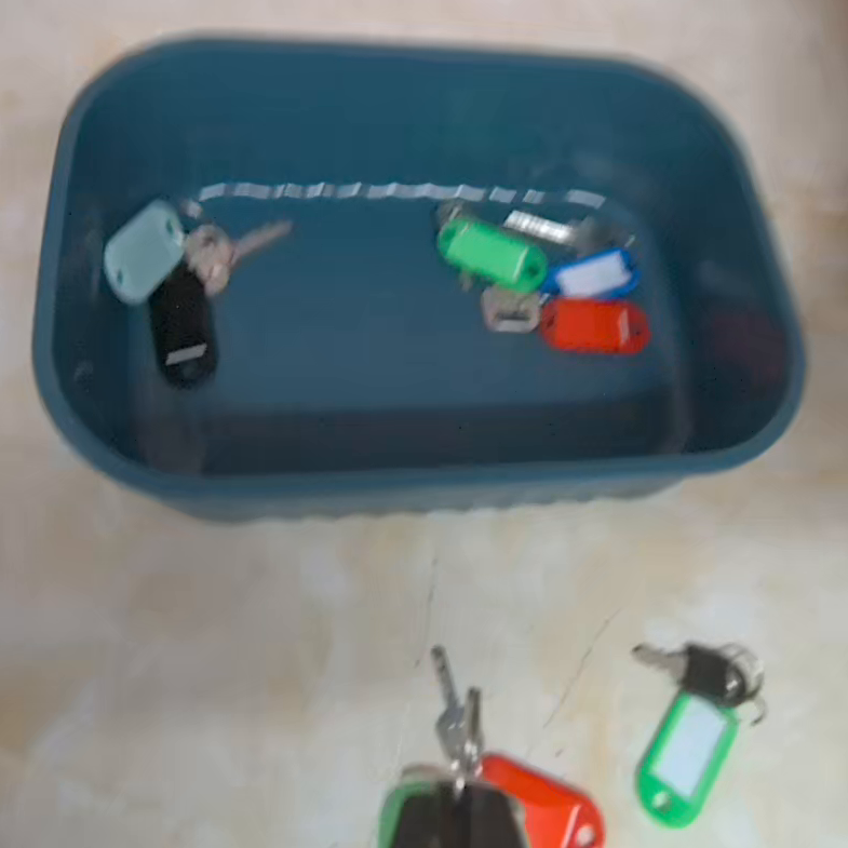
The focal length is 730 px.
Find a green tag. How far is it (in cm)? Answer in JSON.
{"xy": [694, 739], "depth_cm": 25.5}
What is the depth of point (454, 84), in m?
0.280
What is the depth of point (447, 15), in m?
0.379
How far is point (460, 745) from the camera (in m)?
0.244
